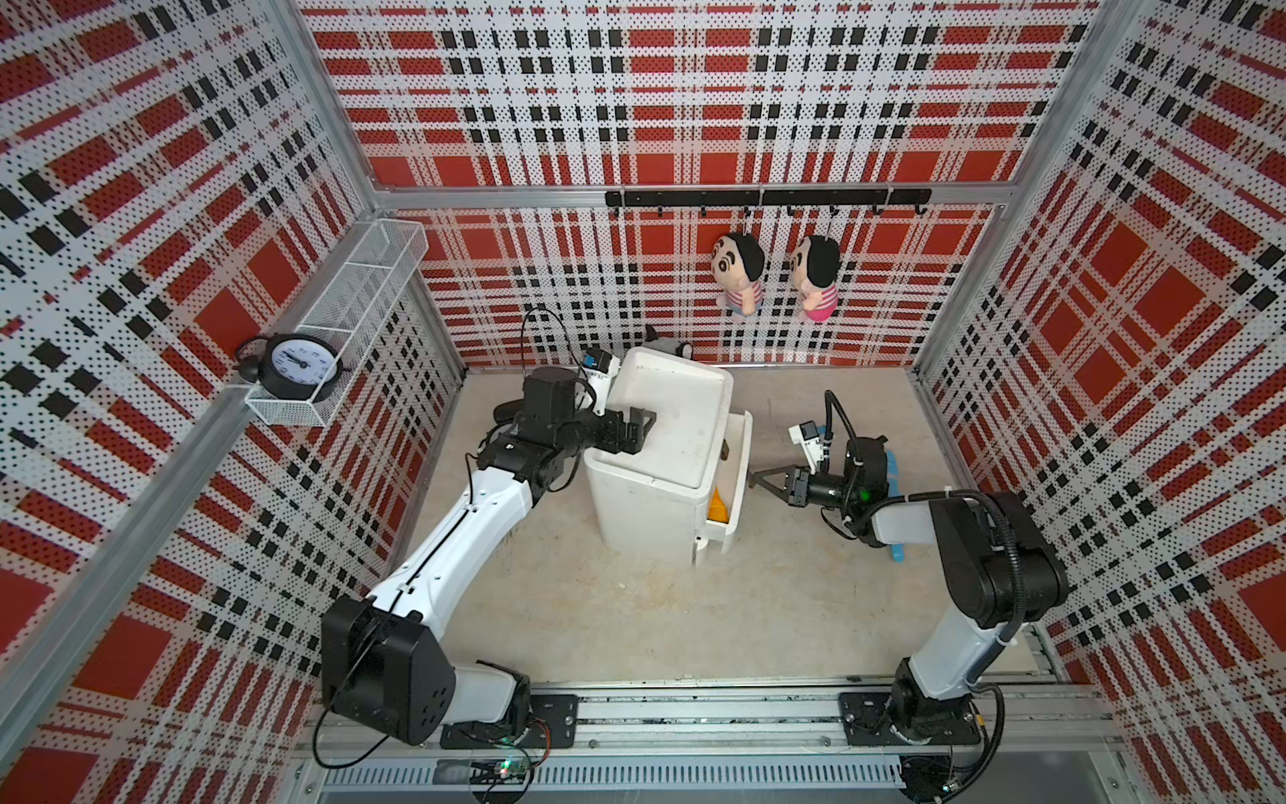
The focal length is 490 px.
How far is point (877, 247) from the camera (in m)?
1.029
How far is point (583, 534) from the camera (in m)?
0.958
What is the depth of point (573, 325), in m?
1.198
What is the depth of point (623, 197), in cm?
89.6
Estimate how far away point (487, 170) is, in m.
0.894
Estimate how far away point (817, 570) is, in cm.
91.1
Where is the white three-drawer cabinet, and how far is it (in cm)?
(661, 500), 73.3 cm
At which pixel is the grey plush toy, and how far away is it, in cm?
(682, 348), 97.4 cm
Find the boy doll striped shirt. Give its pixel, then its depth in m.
(738, 259), 0.929 m
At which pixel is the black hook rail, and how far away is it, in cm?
(704, 198), 90.5 cm
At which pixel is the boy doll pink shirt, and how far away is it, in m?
(817, 260), 0.949 m
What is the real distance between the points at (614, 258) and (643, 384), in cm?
33.5
